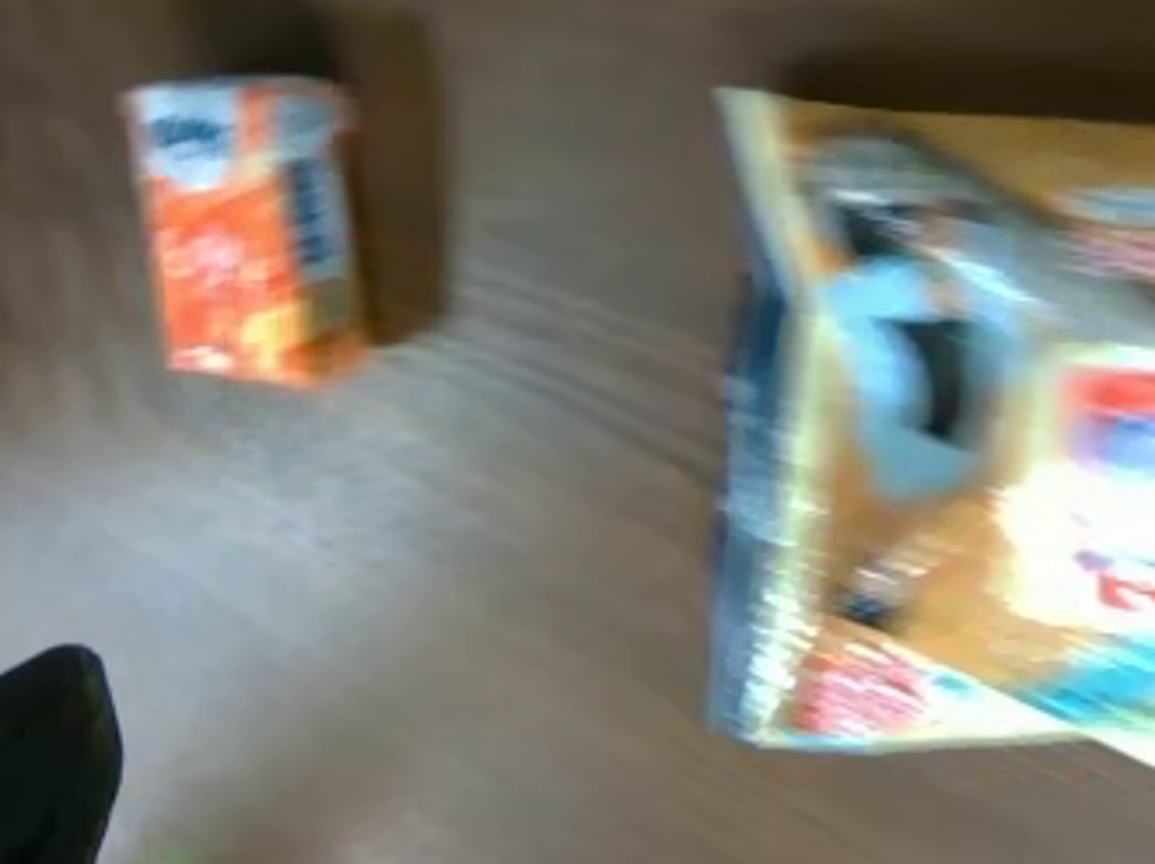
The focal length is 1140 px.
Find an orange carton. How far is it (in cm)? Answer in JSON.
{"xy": [243, 138], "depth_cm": 26.4}
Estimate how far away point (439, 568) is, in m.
0.31
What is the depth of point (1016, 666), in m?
0.21
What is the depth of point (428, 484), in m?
0.30
